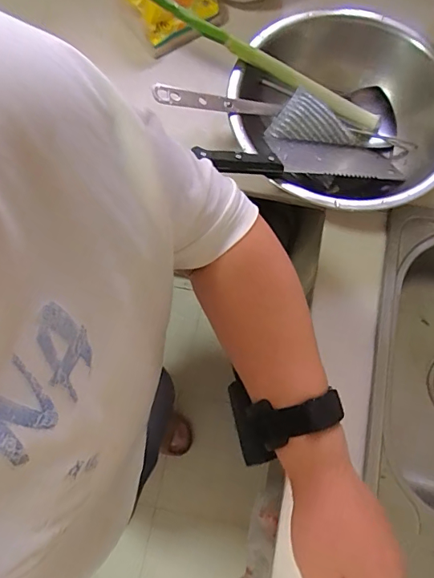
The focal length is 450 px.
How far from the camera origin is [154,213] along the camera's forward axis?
269 millimetres

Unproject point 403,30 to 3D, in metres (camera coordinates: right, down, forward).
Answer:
(0.251, -0.347, 0.590)

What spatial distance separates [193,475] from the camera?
4.101 ft

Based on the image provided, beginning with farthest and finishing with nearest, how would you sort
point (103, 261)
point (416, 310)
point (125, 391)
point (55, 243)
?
1. point (416, 310)
2. point (125, 391)
3. point (103, 261)
4. point (55, 243)

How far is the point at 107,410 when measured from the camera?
0.888 feet

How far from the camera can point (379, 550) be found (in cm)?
30.4

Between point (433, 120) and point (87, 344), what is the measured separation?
555mm

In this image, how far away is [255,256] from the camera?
32.6cm

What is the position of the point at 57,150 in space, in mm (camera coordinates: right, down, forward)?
(-78, -68, 217)

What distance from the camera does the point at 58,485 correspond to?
24.8cm

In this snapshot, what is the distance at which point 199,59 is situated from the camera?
2.395 feet

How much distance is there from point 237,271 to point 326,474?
0.156 metres

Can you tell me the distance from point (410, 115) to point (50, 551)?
63.3 cm

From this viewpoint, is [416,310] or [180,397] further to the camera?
[180,397]

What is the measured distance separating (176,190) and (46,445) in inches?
6.43

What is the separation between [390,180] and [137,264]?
436 mm

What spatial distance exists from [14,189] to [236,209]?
162mm

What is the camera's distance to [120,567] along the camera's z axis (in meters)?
1.222

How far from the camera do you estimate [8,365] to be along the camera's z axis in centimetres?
22.0

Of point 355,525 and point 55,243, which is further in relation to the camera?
point 355,525

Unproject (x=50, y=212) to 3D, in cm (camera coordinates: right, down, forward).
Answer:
(-8.1, -3.8, 21.7)

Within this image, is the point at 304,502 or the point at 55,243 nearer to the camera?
the point at 55,243

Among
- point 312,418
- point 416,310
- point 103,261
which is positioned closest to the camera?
point 103,261
